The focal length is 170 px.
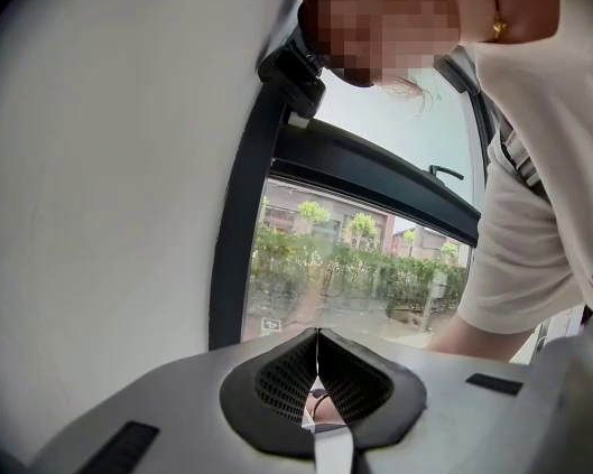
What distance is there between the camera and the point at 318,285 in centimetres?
39.2

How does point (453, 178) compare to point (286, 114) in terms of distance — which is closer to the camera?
point (286, 114)

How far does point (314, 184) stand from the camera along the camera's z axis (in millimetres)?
339

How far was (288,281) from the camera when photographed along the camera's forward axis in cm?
37.1

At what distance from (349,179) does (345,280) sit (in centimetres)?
24.9

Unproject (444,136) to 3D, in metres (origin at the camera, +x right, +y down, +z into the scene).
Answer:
(0.546, -0.397, 0.452)

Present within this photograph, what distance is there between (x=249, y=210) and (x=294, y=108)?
0.17 m

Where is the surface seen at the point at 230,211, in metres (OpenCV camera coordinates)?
(-0.079, -0.031, 0.199)

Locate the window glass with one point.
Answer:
[339,279]

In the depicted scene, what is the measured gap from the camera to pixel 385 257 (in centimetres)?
43.3

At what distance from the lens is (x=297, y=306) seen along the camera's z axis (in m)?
0.38

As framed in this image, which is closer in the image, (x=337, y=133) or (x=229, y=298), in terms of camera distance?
(x=229, y=298)

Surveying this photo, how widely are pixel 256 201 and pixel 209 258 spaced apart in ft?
0.29

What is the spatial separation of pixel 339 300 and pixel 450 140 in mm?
738

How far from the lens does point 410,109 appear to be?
40.9 cm

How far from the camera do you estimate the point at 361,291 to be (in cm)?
42.2

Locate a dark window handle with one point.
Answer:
(451, 173)

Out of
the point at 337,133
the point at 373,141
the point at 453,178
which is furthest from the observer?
the point at 453,178

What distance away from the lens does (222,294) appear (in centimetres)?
19.8
